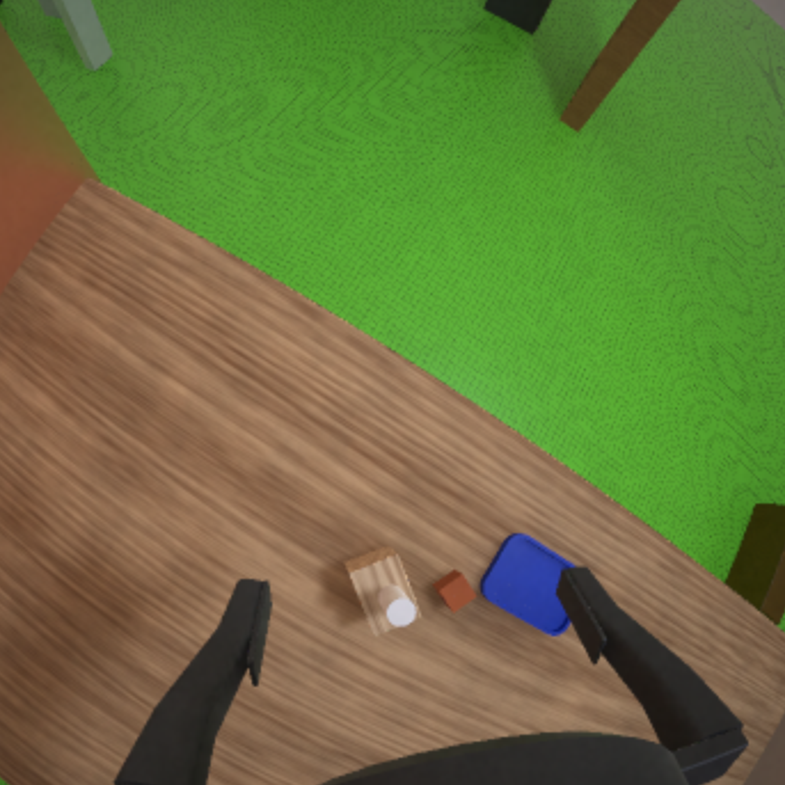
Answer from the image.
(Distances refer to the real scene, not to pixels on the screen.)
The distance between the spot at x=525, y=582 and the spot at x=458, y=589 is 84 millimeters.
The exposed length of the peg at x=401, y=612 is 51 millimeters.
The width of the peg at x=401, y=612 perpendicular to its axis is 23 millimeters.
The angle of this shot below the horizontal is 76°.
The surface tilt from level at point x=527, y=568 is 0°.
